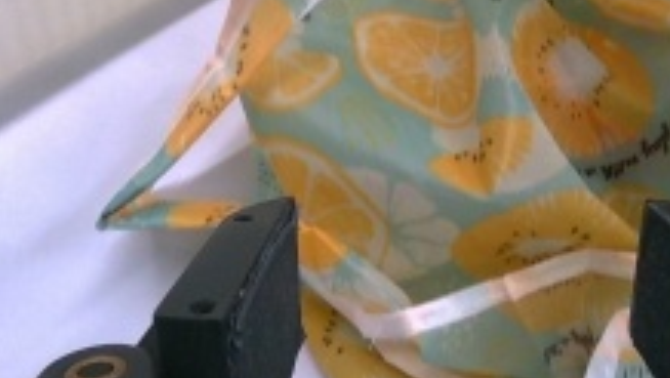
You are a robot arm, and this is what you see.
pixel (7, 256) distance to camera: 19 cm
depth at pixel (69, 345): 18 cm
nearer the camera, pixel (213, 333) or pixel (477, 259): pixel (213, 333)
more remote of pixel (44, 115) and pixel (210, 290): pixel (44, 115)
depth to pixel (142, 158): 22 cm
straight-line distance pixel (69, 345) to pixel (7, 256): 3 cm
